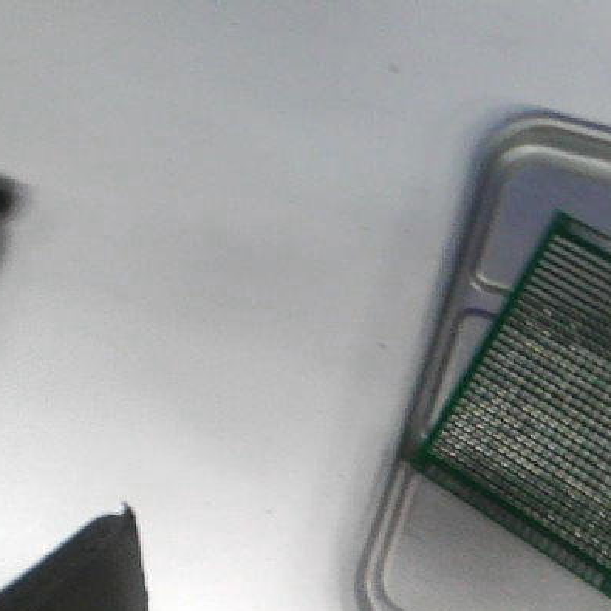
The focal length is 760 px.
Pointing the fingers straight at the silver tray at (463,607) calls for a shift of 0.8 in to the right and 2.3 in down.
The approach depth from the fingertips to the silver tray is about 2.5 in.
